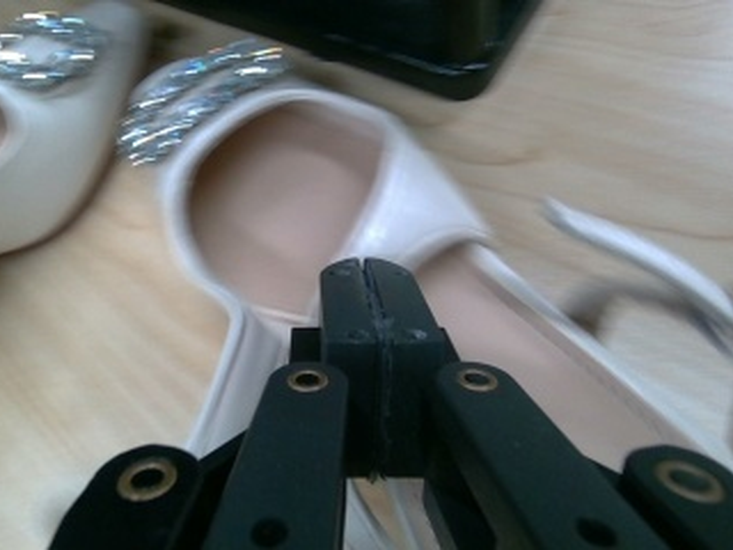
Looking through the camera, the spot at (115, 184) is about 205 millimetres away.
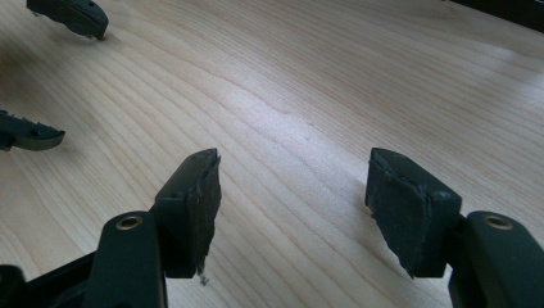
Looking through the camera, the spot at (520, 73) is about 126 millimetres away.
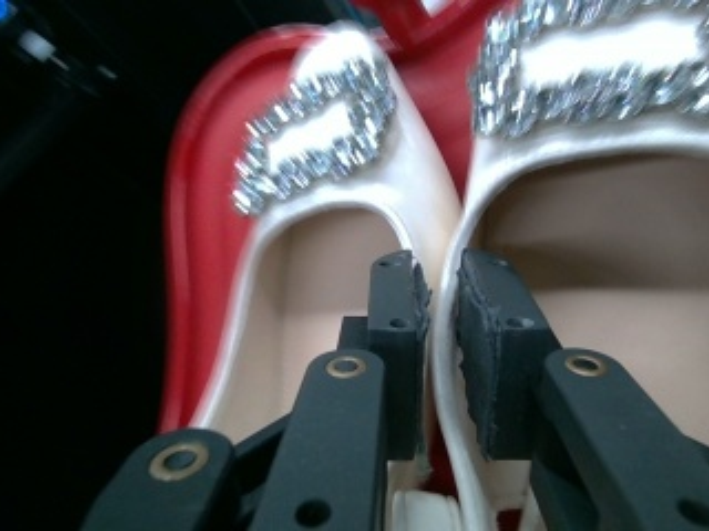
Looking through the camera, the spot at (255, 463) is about 70 millimetres away.
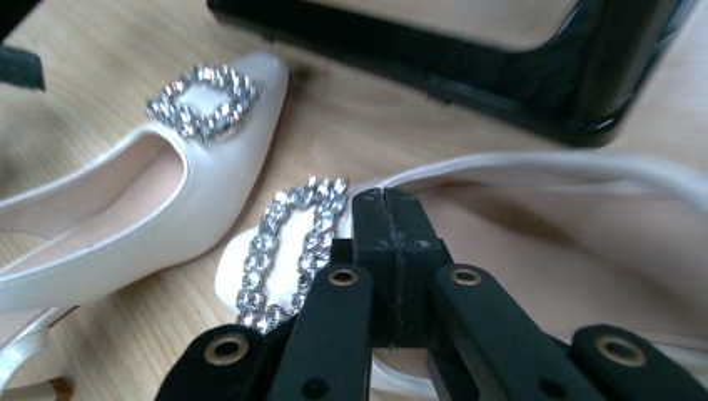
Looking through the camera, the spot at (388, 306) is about 81 millimetres away.
